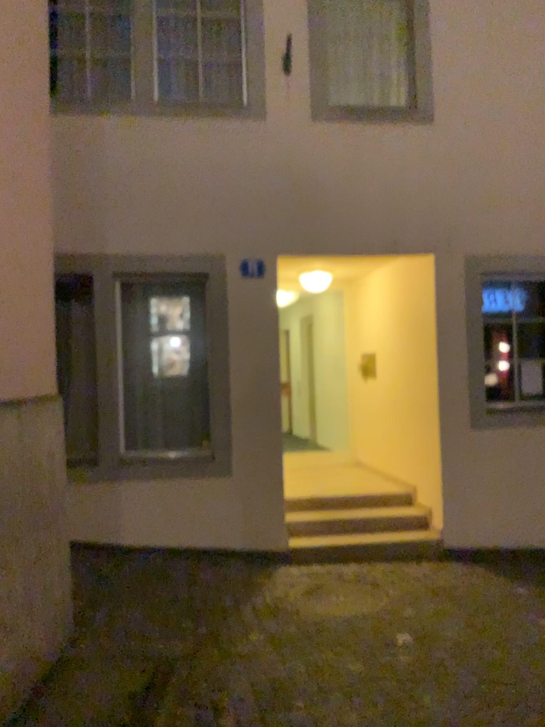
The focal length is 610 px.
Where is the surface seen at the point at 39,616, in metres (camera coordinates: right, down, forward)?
(-1.18, 1.32, 3.10)

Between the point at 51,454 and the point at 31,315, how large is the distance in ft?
2.53

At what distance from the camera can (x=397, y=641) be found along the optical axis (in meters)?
3.54

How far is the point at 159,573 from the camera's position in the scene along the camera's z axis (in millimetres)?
4672

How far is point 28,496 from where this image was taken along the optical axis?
117 inches

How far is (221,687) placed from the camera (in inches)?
119

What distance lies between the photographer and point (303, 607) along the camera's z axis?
4.08 metres

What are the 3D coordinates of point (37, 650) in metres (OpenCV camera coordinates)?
(-1.17, 1.47, 3.05)

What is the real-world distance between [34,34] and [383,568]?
4.43 metres

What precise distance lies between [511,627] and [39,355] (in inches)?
128

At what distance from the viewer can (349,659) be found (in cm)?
332

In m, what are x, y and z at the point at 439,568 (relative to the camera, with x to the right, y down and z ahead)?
(1.38, 1.73, 4.99)

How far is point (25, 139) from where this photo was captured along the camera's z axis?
3.09 meters

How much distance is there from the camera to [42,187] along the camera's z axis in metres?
3.21

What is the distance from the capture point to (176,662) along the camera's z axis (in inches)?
130
